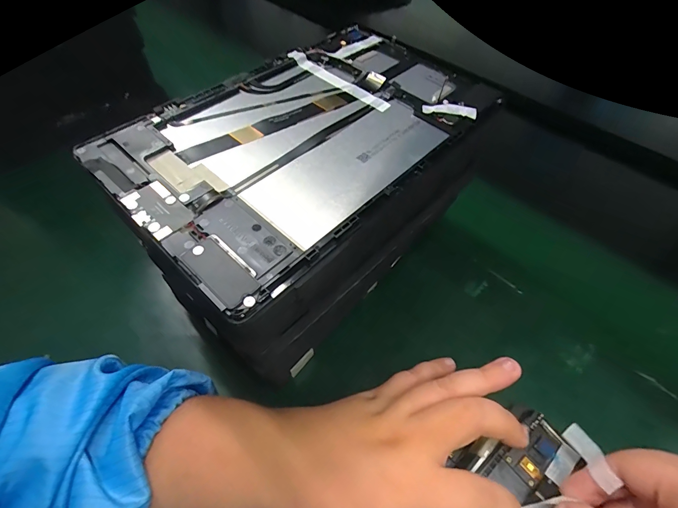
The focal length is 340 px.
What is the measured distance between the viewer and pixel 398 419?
18.3 centimetres

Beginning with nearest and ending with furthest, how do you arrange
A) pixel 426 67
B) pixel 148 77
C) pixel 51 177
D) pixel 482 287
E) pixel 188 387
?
pixel 188 387 → pixel 426 67 → pixel 482 287 → pixel 51 177 → pixel 148 77

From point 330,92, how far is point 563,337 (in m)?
0.272

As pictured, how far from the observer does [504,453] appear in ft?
0.645

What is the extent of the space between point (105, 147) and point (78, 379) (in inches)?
5.22

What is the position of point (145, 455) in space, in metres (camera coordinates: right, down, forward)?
(-0.100, 0.104, 0.177)

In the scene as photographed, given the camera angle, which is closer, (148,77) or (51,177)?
(51,177)

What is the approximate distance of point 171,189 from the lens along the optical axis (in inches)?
6.84

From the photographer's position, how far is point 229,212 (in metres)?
0.167

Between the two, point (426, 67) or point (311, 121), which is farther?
point (426, 67)

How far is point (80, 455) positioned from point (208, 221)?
0.129 meters

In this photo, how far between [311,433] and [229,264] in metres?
0.107

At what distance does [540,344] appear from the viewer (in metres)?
0.285

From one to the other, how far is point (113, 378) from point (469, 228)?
31.9 cm

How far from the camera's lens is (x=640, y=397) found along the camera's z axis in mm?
265

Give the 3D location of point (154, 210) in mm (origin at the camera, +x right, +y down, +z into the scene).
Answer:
(-86, -20, 161)

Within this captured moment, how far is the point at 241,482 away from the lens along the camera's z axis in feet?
0.568

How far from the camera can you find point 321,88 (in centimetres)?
24.1

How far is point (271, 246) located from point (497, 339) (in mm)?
224

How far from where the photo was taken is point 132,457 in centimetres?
16.6

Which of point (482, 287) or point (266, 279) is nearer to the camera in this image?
point (266, 279)

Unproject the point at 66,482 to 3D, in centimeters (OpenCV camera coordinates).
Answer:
(-12.7, 10.6, 16.0)

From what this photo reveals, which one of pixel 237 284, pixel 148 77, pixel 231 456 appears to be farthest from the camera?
pixel 148 77
